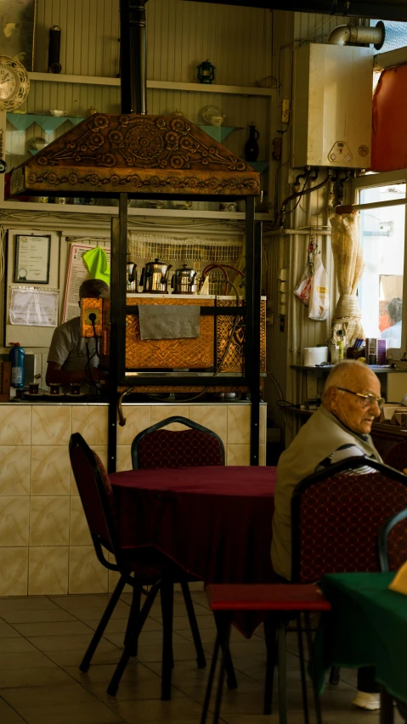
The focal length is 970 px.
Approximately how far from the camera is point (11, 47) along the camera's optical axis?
316 inches

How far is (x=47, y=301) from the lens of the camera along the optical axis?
8234 millimetres

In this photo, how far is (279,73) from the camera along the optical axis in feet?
27.9

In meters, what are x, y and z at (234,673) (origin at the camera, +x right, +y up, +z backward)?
(0.13, -1.33, -4.14)

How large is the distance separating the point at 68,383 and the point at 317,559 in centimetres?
343

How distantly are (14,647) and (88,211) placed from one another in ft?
14.2

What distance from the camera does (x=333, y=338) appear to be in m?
7.88

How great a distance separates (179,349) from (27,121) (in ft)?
10.4

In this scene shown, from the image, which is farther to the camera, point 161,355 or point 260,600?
point 161,355

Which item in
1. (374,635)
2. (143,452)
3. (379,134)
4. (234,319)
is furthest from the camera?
(379,134)

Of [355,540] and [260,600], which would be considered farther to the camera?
[355,540]

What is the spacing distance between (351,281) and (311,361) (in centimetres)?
71

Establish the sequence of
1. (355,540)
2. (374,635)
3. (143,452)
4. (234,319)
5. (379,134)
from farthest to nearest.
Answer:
(379,134)
(234,319)
(143,452)
(355,540)
(374,635)

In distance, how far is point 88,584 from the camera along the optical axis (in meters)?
5.58

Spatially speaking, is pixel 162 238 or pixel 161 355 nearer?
pixel 161 355

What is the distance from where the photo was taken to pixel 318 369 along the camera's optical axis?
775cm

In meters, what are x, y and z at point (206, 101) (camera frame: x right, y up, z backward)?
(0.03, 2.29, -8.54)

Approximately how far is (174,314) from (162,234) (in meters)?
2.77

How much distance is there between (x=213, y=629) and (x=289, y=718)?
1256mm

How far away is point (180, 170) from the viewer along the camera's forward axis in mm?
5633

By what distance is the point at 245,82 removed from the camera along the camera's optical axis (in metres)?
8.67

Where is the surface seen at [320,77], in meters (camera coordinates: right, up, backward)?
(0.93, 2.26, -7.73)

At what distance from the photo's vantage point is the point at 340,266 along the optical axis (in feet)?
25.3
